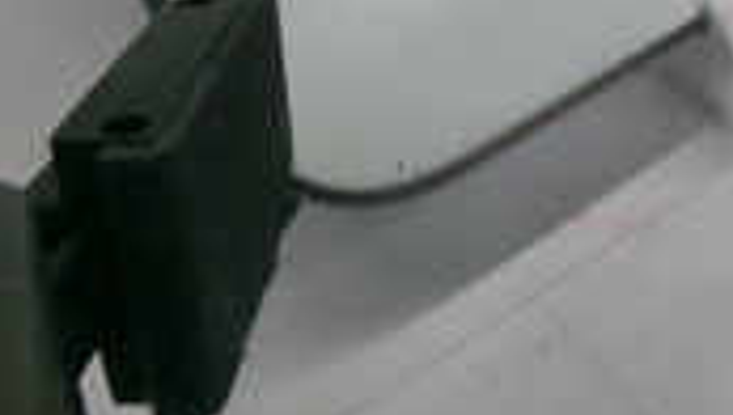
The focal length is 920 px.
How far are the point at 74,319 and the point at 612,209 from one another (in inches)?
5.82

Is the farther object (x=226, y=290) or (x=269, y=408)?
(x=269, y=408)

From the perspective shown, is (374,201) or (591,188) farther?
(591,188)

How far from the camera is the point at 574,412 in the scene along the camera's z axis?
180 millimetres

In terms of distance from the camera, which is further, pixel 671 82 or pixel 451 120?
pixel 671 82

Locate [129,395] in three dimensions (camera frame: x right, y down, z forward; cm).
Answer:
(-2.1, 1.7, 9.2)

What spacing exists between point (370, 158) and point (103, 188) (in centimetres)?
10.0

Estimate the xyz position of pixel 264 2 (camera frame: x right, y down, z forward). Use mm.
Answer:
(-12, -24, 109)

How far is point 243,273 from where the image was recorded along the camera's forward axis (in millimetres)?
99

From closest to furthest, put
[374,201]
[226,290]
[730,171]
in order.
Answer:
1. [226,290]
2. [374,201]
3. [730,171]

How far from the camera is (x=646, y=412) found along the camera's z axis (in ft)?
0.58

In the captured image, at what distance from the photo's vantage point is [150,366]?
3.50 inches

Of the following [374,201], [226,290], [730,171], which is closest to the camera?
[226,290]

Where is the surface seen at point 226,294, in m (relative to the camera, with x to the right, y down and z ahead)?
(-0.013, 0.008, 0.094)

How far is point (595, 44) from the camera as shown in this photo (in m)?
0.19

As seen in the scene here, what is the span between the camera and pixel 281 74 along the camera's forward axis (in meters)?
0.12

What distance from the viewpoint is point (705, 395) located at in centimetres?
17.8

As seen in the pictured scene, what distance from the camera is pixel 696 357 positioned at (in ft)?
0.60

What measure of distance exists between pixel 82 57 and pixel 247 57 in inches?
6.68

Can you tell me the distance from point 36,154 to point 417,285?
10.2cm

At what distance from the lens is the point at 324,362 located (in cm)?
19.3
